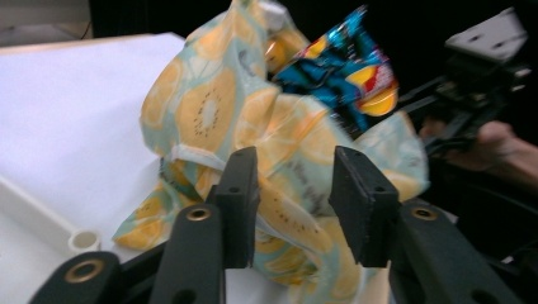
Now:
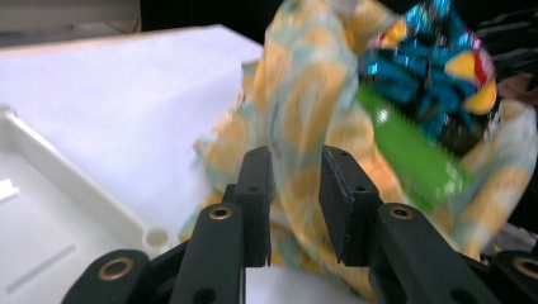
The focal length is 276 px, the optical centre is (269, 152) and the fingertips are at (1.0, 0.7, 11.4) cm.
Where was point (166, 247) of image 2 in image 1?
[94, 249]
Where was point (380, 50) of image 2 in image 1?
[300, 59]
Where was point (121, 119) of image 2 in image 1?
[57, 128]
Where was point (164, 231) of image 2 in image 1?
[93, 233]
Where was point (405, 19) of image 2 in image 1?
[327, 37]
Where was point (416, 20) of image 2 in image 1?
[335, 38]
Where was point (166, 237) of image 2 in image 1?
[95, 239]
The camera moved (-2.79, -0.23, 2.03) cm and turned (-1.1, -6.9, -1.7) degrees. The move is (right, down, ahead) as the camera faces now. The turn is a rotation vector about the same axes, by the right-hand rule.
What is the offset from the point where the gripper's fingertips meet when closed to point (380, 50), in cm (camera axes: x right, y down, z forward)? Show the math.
In image 1: (300, 59)
Lens distortion: small
With the camera's turn undone = (300, 59) rotated by (1.1, 6.9, 1.7) degrees = (338, 52)
Shift in x = 338 - 380 = -42 px
Pixels from centre = 338 - 269 = 69 px
Depth = (focal length * move right - pixels from centre * move ahead) / shift = (276 * (-2.79) - 69 * 2.03) / (-42) = (-770.04 - 140.07) / (-42) = -910.11 / (-42) = 21.7 cm
Right of the camera = (x - centre x) * depth / focal length = (380 - 269) * 21.7 / 276 = 8.7 cm
Down from the camera = (y - centre y) * depth / focal length = (50 - 152) * 21.7 / 276 = -8.0 cm
From the fingertips = (right, down, depth) - fingertips = (8.7, -8.0, 21.7) - (1.0, 0.7, 11.4) = (7.7, -8.7, 10.3) cm
Between the fingers? no
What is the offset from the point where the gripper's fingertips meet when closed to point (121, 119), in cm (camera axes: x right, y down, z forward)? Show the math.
In image 1: (57, 128)
Lens distortion: small
With the camera's turn undone = (57, 128) rotated by (1.1, 6.9, 1.7) degrees = (106, 119)
Shift in x = 106 - 121 = -15 px
Pixels from centre = 106 - 269 = -163 px
Depth = (focal length * move right - pixels from centre * move ahead) / shift = (276 * (-2.79) - (-163) * 2.03) / (-15) = (-770.04 - (-330.89)) / (-15) = -439.15 / (-15) = 29.3 cm
Right of the camera = (x - centre x) * depth / focal length = (121 - 269) * 29.3 / 276 = -15.7 cm
Down from the camera = (y - centre y) * depth / focal length = (119 - 152) * 29.3 / 276 = -3.5 cm
From the fingertips = (right, down, depth) - fingertips = (-15.7, -3.5, 29.3) - (1.0, 0.7, 11.4) = (-16.7, -4.2, 17.9) cm
Between the fingers? no
